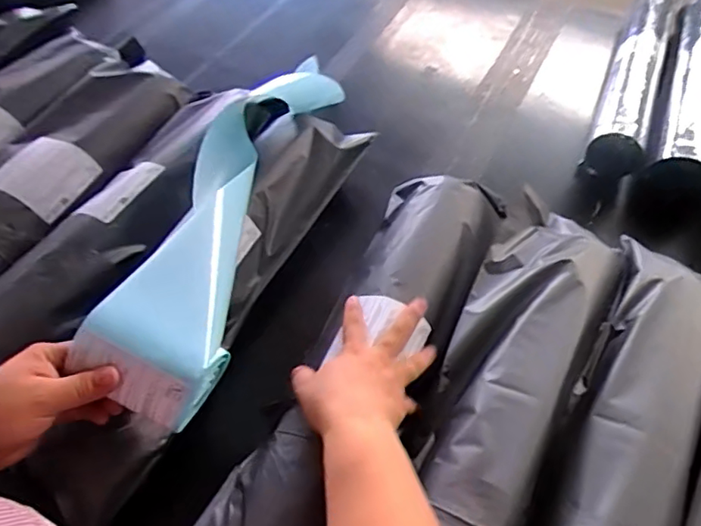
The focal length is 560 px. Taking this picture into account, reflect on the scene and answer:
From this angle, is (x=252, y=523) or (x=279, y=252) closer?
(x=252, y=523)

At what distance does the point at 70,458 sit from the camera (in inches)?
19.29

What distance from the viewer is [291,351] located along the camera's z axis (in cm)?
67.3

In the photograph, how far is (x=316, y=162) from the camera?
2.345 feet

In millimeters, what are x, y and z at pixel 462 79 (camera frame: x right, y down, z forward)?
(187, -305, 936)

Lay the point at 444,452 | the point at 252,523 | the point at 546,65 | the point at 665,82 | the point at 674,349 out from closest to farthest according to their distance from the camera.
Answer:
the point at 252,523 < the point at 444,452 < the point at 674,349 < the point at 665,82 < the point at 546,65

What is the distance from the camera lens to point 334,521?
1.244 ft

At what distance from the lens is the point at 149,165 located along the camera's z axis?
68.5 cm

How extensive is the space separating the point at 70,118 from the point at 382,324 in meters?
0.498

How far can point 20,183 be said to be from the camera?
69.1cm

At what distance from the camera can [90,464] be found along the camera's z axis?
0.495m

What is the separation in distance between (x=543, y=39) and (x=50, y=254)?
0.883 m

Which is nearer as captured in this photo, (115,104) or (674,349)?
(674,349)

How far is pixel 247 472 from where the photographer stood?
0.498 metres

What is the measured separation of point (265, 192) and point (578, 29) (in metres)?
0.727

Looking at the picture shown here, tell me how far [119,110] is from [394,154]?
0.374 m

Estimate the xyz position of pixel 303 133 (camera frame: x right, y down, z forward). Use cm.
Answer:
(-6.0, -16.6, 72.2)

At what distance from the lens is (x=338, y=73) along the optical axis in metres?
0.946

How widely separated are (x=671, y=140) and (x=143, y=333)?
0.717 m

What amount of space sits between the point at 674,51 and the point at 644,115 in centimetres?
20.8

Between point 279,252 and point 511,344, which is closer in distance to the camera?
point 511,344

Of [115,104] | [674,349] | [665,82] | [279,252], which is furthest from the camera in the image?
[665,82]

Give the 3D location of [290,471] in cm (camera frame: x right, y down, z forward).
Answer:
(-5.1, 17.7, 47.7)
